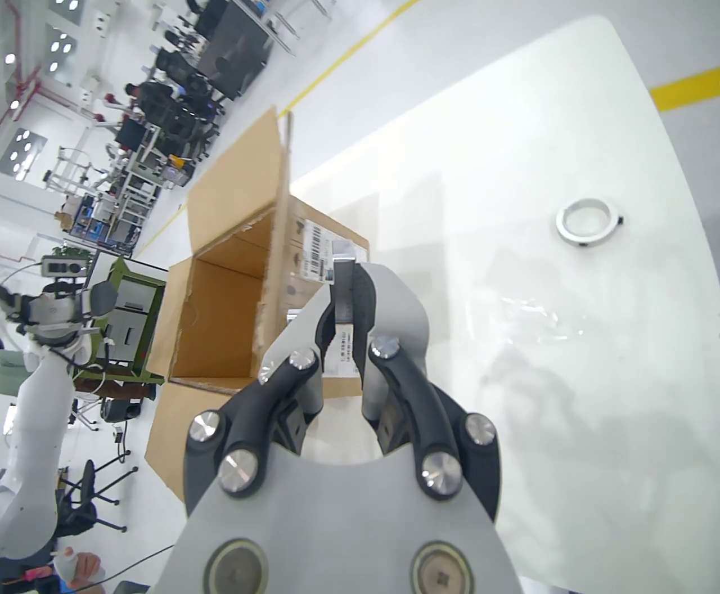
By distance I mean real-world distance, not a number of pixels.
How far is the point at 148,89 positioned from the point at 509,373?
486.6 cm

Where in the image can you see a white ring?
[587, 221]

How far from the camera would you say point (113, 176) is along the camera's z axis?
4265mm

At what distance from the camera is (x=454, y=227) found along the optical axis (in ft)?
1.11

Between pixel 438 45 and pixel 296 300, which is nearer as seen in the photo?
pixel 296 300

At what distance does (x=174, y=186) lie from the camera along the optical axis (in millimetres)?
4426

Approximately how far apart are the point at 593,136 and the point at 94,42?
6058mm

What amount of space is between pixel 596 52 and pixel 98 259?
253.7 centimetres

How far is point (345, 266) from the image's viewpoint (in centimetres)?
11.7

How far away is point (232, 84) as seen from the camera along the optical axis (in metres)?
3.26

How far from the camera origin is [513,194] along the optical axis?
11.74 inches

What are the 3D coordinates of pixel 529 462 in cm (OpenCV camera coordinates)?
(16.5, 16.5, 23.3)

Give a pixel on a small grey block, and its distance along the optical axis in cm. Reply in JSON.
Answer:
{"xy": [343, 253], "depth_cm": 11.9}

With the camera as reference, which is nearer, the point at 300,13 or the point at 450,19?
the point at 450,19

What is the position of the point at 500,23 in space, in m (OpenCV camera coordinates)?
(0.659, -1.143, 1.064)

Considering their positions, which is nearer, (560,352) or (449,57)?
(560,352)

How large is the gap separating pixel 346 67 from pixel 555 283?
2228 millimetres

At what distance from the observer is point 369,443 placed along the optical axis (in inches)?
13.52

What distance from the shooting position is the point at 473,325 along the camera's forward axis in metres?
0.30
